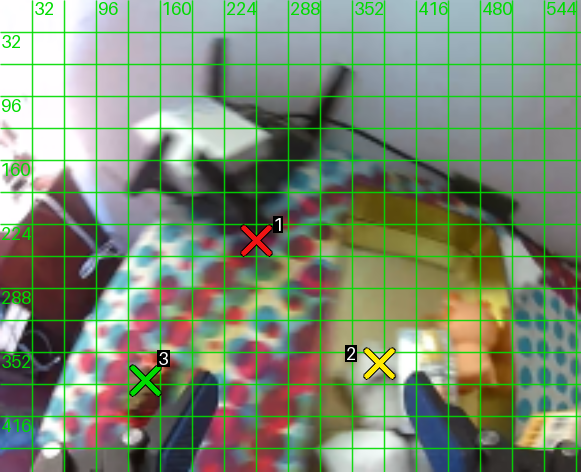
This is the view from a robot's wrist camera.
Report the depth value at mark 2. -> 18.7cm.
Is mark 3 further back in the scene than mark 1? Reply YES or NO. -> NO.
